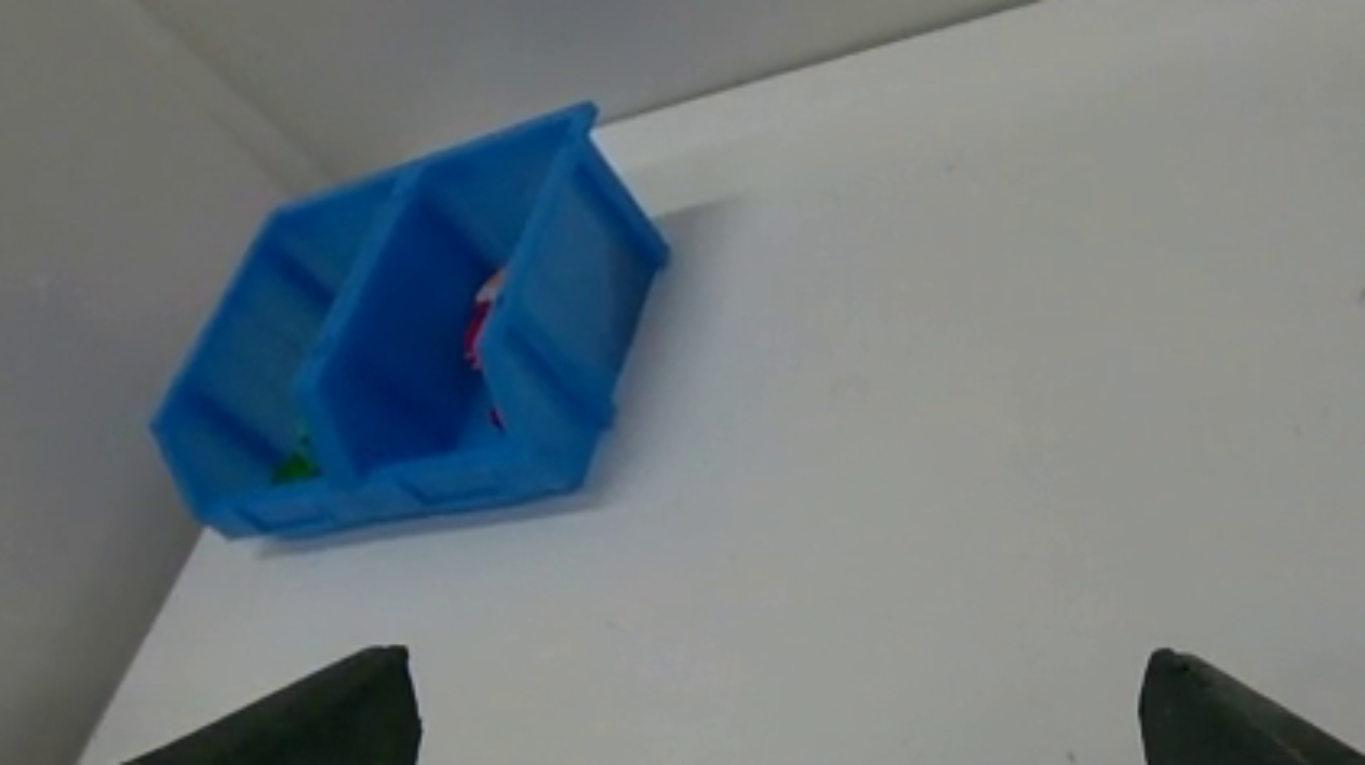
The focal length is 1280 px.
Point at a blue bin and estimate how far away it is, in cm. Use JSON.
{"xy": [329, 406], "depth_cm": 76.2}
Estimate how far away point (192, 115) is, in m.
1.031
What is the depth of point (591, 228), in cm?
78.8
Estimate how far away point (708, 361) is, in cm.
77.3
